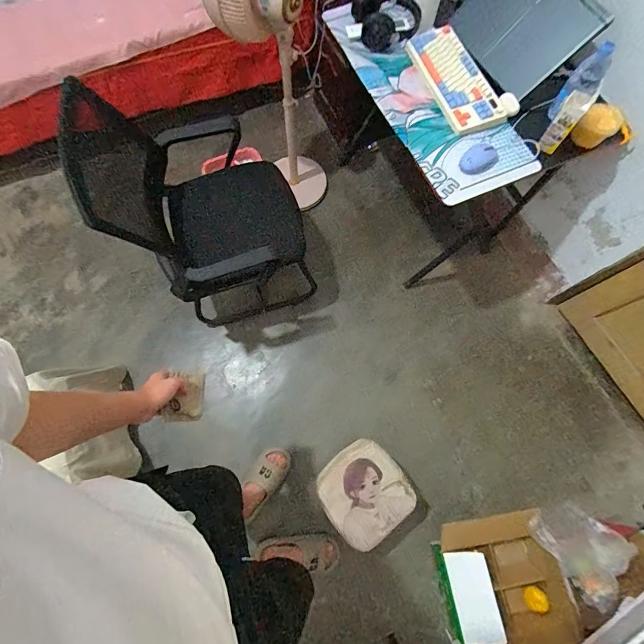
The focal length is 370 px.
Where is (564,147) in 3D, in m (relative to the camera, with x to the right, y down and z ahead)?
(0.655, -0.473, 0.992)

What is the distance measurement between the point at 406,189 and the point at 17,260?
69.72 inches

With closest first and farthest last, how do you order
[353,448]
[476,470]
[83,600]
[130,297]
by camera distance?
1. [83,600]
2. [353,448]
3. [476,470]
4. [130,297]

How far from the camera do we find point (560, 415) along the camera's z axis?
1601 mm

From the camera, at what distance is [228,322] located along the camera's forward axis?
160.3cm

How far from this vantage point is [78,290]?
158.1cm

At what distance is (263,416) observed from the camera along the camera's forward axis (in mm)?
1564

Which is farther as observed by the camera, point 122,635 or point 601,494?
point 601,494

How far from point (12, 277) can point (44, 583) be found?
1787mm

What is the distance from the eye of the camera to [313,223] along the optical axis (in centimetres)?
173.2

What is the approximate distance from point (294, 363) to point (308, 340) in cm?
11.5

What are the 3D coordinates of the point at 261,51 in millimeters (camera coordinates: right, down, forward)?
(-241, -1079, 1428)

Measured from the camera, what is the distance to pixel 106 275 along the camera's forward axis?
5.262 feet

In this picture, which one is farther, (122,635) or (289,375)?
(289,375)

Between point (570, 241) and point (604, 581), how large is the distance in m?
1.100

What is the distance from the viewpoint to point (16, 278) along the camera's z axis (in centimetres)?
154.7

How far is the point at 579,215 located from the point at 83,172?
196.3 centimetres

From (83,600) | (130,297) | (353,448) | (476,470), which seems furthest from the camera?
(130,297)

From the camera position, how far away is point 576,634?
3.720ft

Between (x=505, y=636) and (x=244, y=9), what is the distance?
6.826ft

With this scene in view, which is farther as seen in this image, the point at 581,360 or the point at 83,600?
the point at 581,360

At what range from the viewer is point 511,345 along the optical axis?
1.584 meters

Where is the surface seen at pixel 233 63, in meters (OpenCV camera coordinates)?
(-0.371, -1.075, 1.489)
